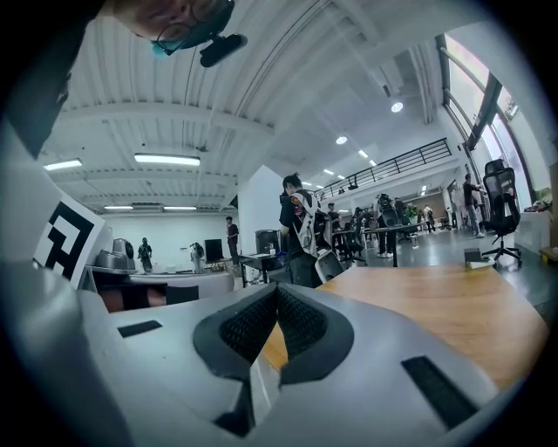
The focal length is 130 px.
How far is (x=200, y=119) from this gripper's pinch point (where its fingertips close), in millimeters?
2118

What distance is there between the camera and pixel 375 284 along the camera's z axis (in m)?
0.612

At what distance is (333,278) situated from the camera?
0.849 metres

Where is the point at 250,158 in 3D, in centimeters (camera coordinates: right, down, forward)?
(-60.9, -131.5, 261.7)

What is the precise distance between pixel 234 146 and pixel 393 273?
2884 millimetres

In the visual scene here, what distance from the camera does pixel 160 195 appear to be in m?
3.528

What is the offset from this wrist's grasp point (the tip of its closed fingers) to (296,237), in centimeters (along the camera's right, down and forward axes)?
(17.8, 11.9, 115.9)

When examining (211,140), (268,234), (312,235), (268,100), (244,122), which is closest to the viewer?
(312,235)

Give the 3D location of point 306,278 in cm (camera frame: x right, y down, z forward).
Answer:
(26.5, 57.4, 120.8)

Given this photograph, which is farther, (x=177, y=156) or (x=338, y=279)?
(x=177, y=156)

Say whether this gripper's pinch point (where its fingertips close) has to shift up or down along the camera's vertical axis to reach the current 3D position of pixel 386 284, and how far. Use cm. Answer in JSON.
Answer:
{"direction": "down", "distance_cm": 30.0}

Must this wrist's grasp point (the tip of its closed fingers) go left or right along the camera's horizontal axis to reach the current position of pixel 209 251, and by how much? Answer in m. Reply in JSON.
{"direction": "left", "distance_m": 1.574}

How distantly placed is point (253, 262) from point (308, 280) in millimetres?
880

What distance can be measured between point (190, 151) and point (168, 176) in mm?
1104

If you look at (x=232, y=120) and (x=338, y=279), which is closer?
(x=338, y=279)

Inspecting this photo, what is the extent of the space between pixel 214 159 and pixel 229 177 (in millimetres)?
853

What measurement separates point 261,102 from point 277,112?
0.993 ft

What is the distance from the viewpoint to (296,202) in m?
1.230

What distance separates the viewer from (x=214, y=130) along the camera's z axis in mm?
1783

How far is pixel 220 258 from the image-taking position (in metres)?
2.823

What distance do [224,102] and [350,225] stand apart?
369.6 cm

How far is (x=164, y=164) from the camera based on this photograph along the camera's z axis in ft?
7.309

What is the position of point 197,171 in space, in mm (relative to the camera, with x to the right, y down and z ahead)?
(-2038, -1212, 2862)

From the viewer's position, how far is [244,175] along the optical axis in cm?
303.1

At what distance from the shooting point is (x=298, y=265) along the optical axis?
1.238 metres

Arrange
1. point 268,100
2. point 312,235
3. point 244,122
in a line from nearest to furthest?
point 312,235, point 268,100, point 244,122
